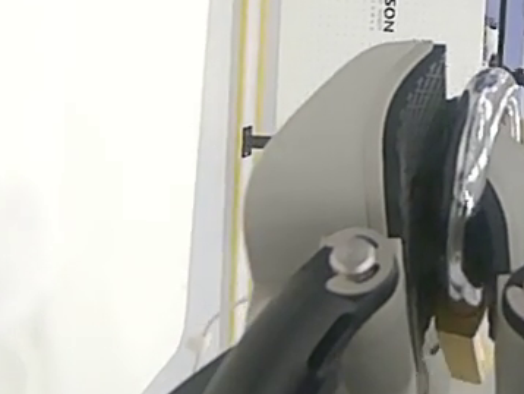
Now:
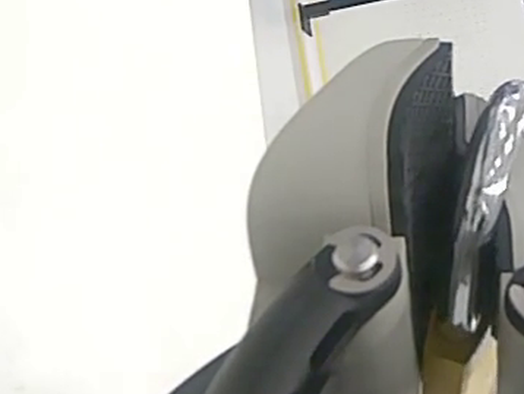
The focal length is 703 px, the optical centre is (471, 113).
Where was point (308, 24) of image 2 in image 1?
out of view
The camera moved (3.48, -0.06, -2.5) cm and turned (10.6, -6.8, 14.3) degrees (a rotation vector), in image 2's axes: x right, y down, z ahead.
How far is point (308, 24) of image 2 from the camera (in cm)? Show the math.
Match in image 1: out of view, so can't triangulate
Depth ≈ 333.4 cm
